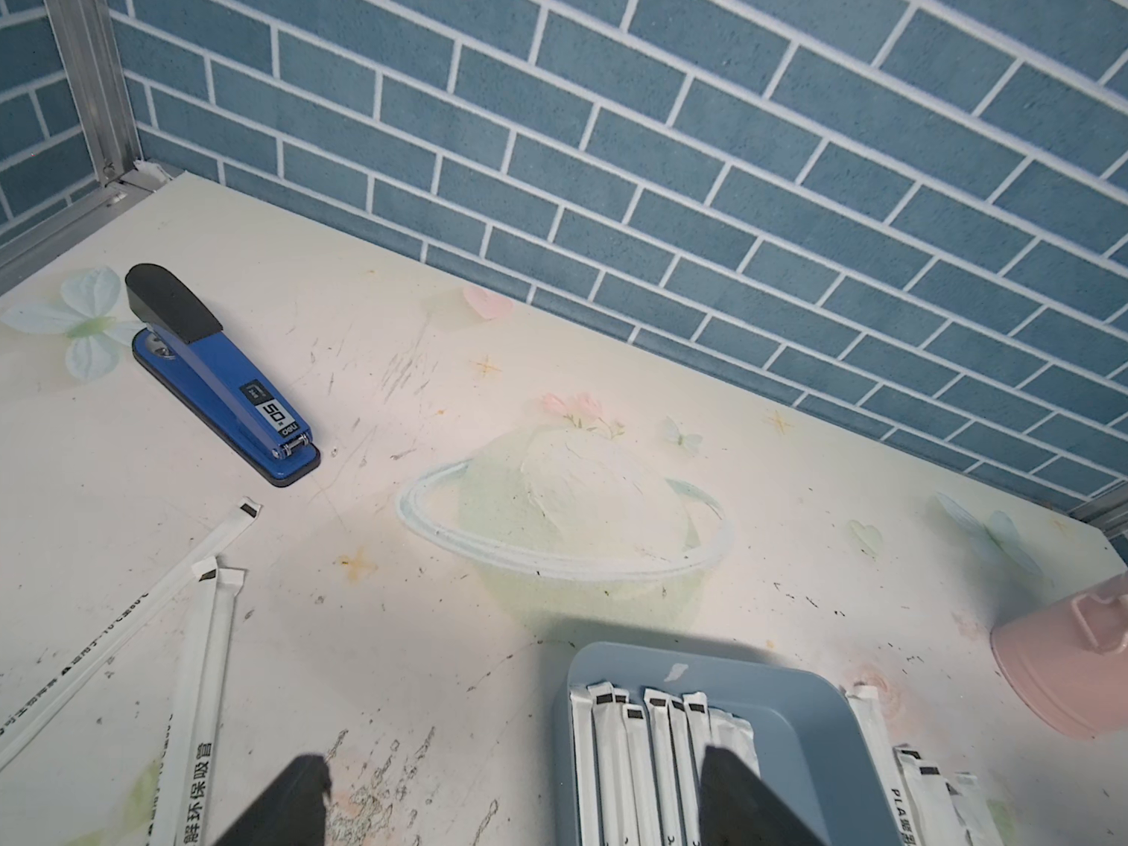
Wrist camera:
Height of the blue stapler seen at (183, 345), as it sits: 2.3 in
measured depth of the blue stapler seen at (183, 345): 12.0 in
